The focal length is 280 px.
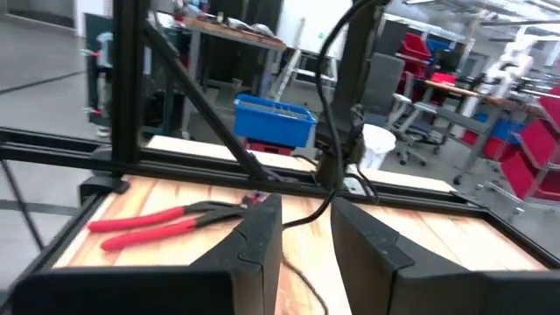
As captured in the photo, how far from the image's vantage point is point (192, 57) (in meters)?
2.073

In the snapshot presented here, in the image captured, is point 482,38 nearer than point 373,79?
No

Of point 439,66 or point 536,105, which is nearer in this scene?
point 536,105

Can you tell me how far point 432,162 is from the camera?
11.986ft

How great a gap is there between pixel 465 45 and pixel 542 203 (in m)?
2.890

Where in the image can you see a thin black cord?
(307, 219)

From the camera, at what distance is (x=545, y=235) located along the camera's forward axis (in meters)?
2.445

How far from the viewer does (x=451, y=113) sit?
3.326m

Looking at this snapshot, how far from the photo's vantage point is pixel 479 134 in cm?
307.4

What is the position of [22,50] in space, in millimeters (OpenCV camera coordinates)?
(-3519, -1477, 3815)

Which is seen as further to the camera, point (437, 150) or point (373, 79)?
point (437, 150)

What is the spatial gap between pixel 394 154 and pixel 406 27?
78.17 inches

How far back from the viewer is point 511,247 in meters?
0.524

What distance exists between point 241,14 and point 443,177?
3134mm

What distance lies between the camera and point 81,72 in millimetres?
3527

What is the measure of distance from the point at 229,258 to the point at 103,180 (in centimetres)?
43.2

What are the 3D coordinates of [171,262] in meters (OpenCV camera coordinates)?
(-0.123, 0.115, 0.315)

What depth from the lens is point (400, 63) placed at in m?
2.693
